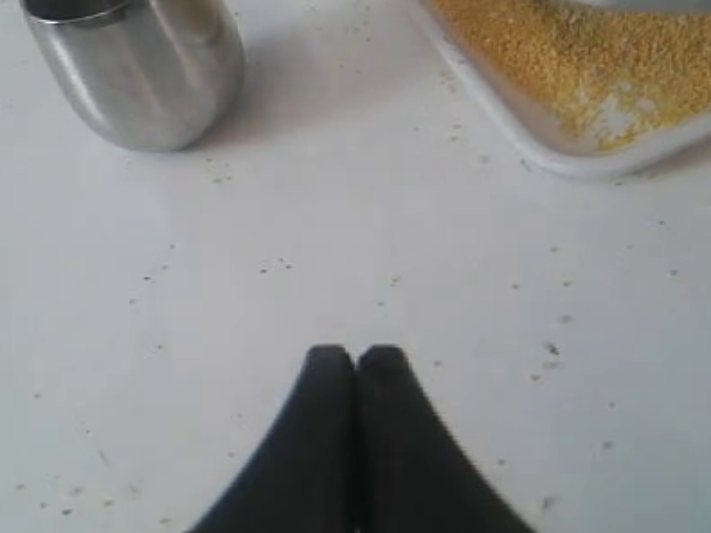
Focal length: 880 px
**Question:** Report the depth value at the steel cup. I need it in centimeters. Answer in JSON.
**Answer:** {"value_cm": 31.2}

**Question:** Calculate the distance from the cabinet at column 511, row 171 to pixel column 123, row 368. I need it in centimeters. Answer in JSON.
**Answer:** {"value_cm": null}

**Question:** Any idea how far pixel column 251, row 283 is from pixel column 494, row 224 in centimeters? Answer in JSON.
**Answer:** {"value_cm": 8.7}

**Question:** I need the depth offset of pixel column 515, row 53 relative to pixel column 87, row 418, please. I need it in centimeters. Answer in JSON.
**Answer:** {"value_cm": 5.7}

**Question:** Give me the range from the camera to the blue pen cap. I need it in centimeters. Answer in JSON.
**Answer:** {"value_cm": null}

